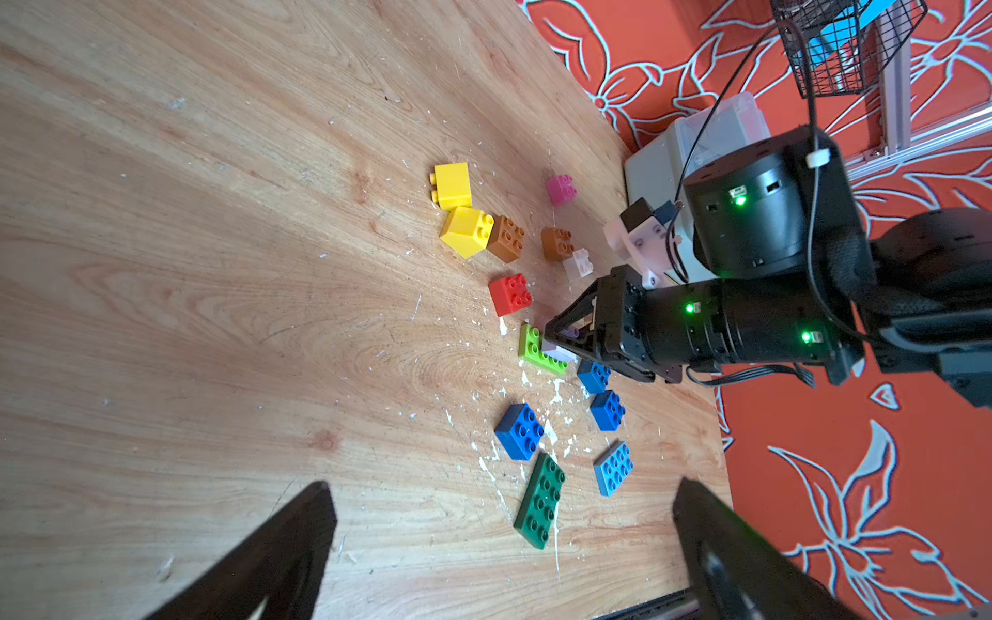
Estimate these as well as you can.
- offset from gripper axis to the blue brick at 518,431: 1.5 centimeters to the right / 13.5 centimeters down
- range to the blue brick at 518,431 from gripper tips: 20.3 centimeters
